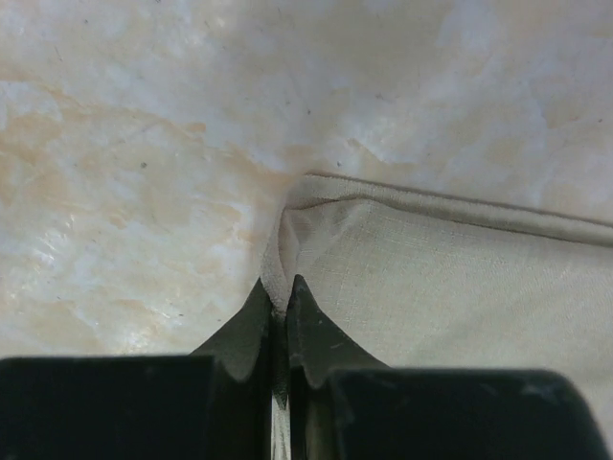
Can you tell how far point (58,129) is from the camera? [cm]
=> 14.3 cm
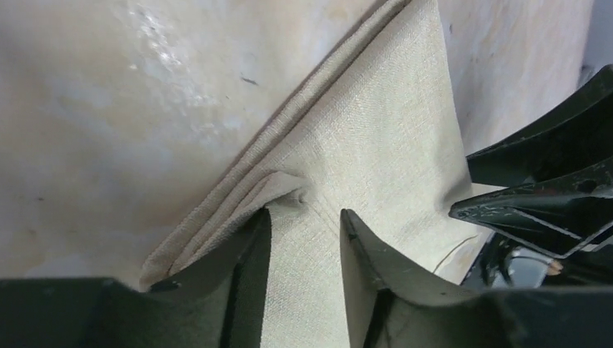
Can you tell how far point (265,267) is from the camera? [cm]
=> 13.1 cm
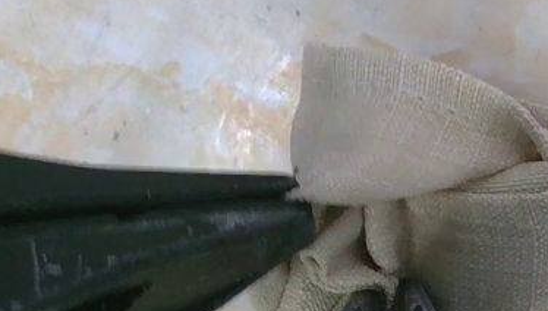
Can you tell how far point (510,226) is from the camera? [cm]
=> 12.3 cm
